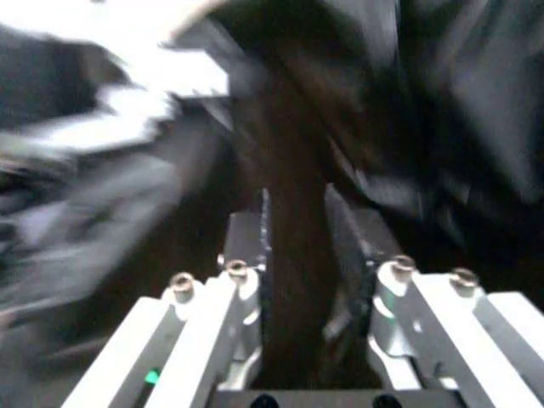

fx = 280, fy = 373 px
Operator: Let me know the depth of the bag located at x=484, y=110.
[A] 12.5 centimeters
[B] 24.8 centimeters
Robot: [B]
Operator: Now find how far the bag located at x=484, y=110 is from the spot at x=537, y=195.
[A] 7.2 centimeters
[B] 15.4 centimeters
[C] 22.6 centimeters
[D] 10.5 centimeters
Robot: [A]
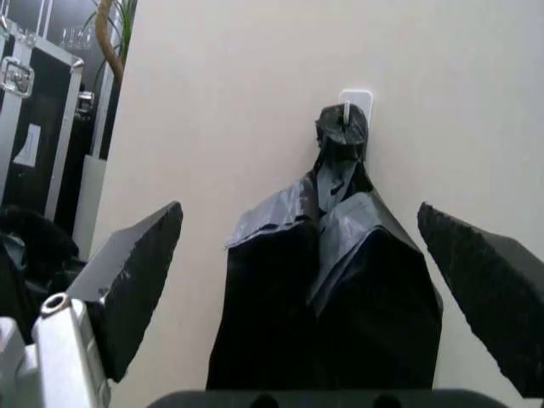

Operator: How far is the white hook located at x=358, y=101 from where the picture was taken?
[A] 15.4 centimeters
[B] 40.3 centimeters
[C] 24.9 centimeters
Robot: [B]
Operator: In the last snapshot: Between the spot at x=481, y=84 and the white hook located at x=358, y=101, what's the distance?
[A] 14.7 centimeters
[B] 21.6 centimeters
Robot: [A]
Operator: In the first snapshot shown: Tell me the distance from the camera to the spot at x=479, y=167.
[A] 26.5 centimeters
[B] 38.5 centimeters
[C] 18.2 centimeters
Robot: [A]
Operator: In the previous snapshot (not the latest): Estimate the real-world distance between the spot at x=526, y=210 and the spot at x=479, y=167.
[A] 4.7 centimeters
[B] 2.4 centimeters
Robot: [A]
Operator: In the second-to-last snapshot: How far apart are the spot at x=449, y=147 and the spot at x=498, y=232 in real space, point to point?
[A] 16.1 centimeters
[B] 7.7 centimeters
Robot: [B]
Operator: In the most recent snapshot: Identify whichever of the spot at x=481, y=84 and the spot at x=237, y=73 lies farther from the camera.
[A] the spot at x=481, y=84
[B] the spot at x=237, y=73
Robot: [B]
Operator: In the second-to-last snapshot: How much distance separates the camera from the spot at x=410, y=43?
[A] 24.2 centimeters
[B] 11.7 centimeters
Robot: [A]
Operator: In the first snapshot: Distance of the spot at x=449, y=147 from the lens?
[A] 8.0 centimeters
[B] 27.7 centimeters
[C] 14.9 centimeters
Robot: [B]
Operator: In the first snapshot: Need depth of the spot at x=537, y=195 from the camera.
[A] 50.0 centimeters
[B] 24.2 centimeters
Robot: [B]
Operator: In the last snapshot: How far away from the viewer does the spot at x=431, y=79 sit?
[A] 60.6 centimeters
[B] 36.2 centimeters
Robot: [B]
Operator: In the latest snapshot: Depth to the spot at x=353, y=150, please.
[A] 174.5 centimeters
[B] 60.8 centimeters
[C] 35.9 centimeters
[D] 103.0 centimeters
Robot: [C]
